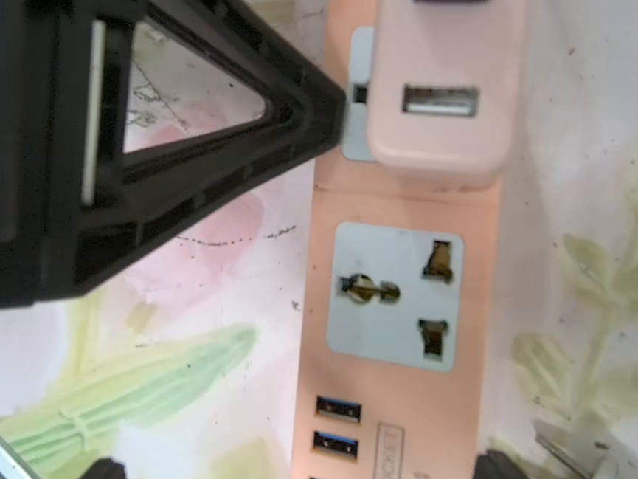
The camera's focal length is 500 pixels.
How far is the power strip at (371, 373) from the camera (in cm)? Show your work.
True size ≈ 4.8 cm
Edges: (300, 367), (481, 383)
Size in pixels = √((481 - 300)² + (383 - 367)²) = 182 px
Depth = focal length × true size / size in pixels = 500 × 4.8 / 182 = 13.2 cm
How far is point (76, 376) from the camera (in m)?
0.197
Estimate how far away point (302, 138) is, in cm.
12.6
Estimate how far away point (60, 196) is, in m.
0.076
